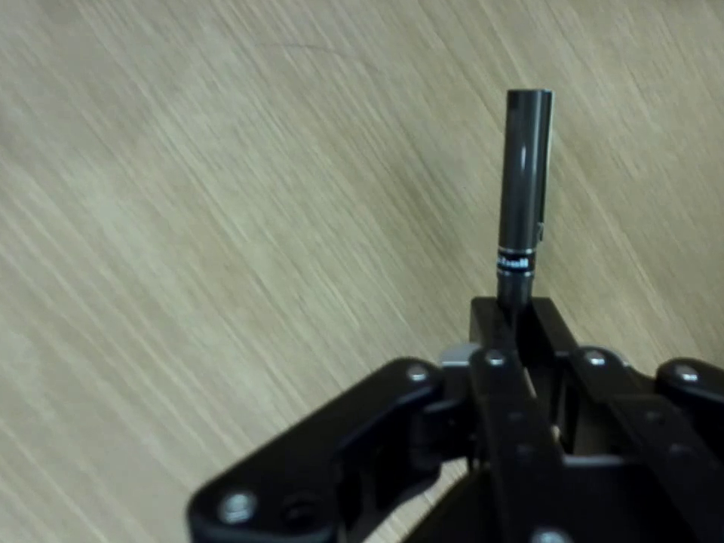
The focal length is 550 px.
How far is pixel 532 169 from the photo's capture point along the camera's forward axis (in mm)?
142

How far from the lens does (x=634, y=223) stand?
16.2 centimetres

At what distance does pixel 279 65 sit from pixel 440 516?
0.130 m

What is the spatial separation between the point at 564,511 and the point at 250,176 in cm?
13.3

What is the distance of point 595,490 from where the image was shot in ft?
0.280

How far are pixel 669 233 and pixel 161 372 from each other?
0.560 feet

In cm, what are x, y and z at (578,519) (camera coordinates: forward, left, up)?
(7.1, -2.9, -3.3)

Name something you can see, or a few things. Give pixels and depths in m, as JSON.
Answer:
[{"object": "pen", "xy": [524, 173], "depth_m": 0.143}]

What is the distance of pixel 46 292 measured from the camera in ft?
0.624

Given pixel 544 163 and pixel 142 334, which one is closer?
pixel 544 163

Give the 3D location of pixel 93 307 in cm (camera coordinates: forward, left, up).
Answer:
(19.0, 8.7, -1.2)

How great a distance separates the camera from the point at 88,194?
0.180 metres

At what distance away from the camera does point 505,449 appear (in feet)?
0.289

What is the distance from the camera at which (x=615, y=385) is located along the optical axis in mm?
111

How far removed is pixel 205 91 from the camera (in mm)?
167

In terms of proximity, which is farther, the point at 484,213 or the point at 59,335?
the point at 59,335

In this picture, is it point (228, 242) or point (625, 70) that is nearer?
point (625, 70)

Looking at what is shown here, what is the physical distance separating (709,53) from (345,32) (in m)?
0.102
